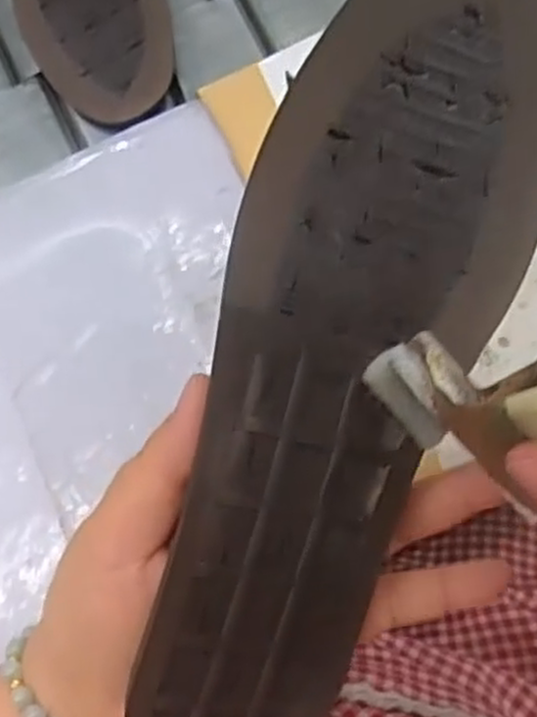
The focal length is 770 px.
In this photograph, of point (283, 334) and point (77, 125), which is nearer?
point (283, 334)

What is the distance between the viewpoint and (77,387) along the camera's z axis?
37.4 cm

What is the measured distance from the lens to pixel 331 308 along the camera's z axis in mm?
223

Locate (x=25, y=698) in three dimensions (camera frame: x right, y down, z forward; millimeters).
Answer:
(-77, 108, 231)

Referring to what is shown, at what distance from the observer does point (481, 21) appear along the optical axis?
0.794ft

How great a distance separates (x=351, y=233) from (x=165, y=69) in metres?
0.291

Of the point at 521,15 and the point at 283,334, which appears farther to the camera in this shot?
the point at 521,15

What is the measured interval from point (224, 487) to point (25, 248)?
0.757 feet

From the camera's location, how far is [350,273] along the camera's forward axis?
8.92 inches

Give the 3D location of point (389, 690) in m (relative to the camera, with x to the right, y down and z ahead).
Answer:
(0.062, 0.168, 0.379)

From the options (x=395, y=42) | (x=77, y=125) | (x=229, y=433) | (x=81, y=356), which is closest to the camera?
(x=229, y=433)

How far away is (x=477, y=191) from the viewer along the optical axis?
24.0 cm

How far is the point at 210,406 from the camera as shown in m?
0.210

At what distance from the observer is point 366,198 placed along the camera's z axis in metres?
0.230

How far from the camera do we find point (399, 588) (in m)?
0.245

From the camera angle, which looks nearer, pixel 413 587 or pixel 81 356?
pixel 413 587

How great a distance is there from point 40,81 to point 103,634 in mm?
363

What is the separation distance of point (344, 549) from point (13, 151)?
337 millimetres

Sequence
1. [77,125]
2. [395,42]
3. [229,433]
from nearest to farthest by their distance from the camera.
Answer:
1. [229,433]
2. [395,42]
3. [77,125]

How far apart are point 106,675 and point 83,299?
0.214 metres

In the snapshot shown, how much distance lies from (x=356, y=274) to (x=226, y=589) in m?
0.098

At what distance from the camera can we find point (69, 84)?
0.468 m

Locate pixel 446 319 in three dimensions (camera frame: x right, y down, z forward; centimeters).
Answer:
(5.2, -1.1, 23.5)
